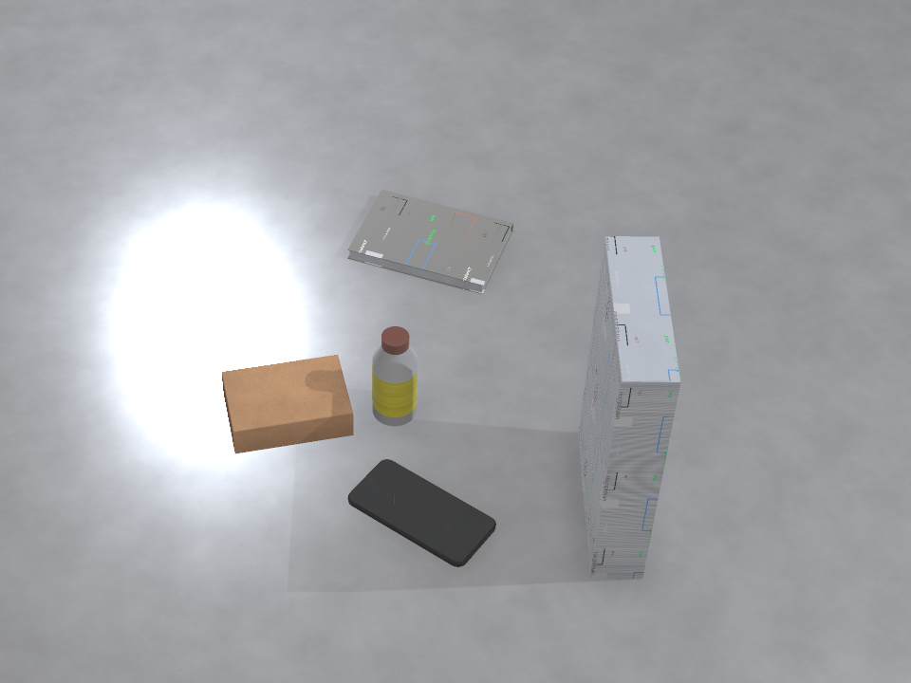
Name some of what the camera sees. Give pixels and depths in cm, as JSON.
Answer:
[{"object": "phone", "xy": [422, 512], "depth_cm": 178.3}, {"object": "book", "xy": [431, 241], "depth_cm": 206.2}]

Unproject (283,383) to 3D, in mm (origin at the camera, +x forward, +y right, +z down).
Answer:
(1862, -189, 46)

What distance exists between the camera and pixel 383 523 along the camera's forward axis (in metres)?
1.78

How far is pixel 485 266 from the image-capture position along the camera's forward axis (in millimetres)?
2035

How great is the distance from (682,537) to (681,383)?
220mm

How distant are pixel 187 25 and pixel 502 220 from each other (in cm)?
59.4

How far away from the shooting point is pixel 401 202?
6.918 ft

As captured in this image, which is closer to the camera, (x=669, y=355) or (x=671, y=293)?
(x=669, y=355)

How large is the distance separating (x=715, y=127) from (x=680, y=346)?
0.41m

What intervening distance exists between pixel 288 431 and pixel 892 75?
3.442 feet

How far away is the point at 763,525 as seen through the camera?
179.8cm

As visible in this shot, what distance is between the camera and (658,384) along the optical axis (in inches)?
60.13

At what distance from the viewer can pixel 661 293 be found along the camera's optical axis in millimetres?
1603

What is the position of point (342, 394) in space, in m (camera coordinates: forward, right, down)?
(1.855, -0.124, 0.058)

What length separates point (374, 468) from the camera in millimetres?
1823

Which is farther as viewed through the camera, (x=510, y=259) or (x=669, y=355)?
(x=510, y=259)

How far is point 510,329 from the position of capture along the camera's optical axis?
6.510ft
